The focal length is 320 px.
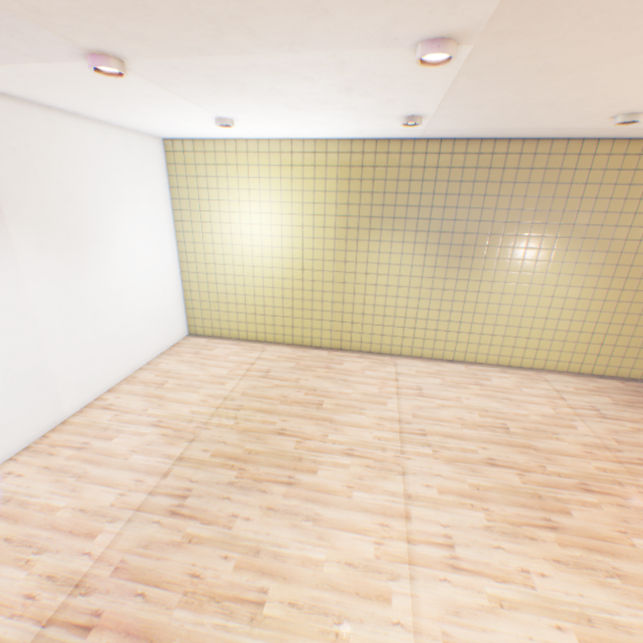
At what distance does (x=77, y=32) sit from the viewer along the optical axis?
230 centimetres

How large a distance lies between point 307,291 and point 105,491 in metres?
4.93

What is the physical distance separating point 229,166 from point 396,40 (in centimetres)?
512

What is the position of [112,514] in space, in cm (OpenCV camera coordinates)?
(-233, 215, 357)

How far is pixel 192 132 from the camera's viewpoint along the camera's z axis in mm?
5852

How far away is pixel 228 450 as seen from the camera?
4520 millimetres

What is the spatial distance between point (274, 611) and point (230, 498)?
4.22 ft

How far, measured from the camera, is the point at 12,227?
4074mm

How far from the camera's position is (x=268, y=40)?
7.68ft

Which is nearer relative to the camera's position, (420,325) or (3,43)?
(3,43)

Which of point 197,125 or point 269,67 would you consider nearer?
point 269,67

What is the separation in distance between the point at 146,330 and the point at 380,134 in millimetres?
5874

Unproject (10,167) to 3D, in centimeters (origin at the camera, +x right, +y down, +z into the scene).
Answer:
(-386, -192, 400)

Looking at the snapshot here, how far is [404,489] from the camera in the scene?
3.98 meters

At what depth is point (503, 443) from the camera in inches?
189

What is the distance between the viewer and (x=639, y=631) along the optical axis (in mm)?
2715

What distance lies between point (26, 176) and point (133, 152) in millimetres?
2145

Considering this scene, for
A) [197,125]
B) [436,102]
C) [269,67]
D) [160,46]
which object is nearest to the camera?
[160,46]

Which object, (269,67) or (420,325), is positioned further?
(420,325)

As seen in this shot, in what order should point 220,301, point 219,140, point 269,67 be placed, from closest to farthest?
1. point 269,67
2. point 219,140
3. point 220,301

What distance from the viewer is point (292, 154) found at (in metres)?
6.34

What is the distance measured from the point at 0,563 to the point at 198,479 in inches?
72.3

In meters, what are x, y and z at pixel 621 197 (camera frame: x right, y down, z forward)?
(5.28, -2.18, 5.66)
